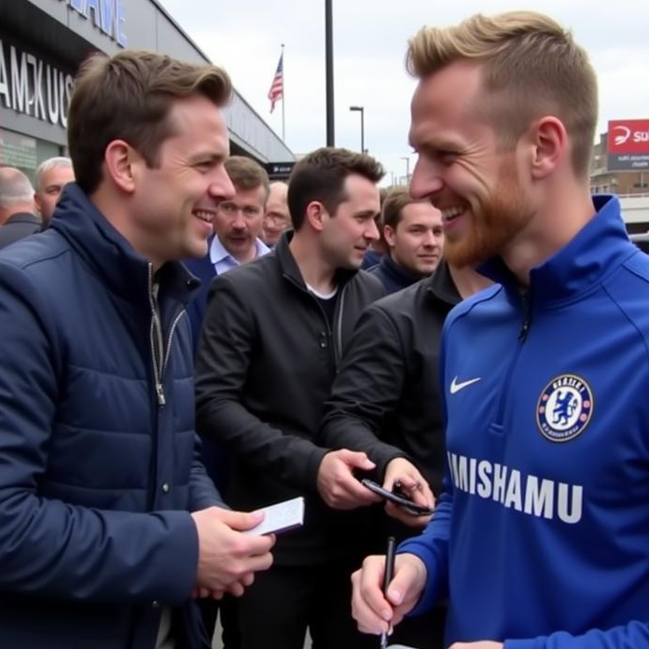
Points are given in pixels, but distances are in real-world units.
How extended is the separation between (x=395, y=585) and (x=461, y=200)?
72 cm

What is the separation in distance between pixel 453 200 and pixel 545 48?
278mm

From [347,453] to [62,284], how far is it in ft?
3.90

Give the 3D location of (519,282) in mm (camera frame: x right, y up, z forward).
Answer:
(340, 73, 1637)

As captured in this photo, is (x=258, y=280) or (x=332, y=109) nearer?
(x=258, y=280)

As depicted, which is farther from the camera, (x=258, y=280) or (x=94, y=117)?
(x=258, y=280)

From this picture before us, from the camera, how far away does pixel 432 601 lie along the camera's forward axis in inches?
74.2

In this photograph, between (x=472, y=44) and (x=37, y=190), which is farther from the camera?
(x=37, y=190)

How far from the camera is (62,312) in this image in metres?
1.74

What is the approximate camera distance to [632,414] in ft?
4.49

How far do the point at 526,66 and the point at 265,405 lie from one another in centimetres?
206

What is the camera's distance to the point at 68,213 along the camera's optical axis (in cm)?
189

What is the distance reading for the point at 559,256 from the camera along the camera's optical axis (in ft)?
4.92

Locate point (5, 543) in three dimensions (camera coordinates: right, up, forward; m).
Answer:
(-0.54, -0.37, 1.56)

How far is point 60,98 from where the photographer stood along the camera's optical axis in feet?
38.1

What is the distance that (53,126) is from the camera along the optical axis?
37.3 ft

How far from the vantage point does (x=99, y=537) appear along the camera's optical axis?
1.64 meters

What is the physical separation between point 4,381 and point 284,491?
1.85m

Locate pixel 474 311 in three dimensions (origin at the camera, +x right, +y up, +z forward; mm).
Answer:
(302, 25, 1891)

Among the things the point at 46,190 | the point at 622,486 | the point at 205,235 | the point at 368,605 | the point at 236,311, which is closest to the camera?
the point at 622,486

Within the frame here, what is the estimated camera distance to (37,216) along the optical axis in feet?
18.6

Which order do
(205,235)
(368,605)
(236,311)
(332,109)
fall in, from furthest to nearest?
(332,109) → (236,311) → (205,235) → (368,605)

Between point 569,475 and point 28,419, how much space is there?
92 cm
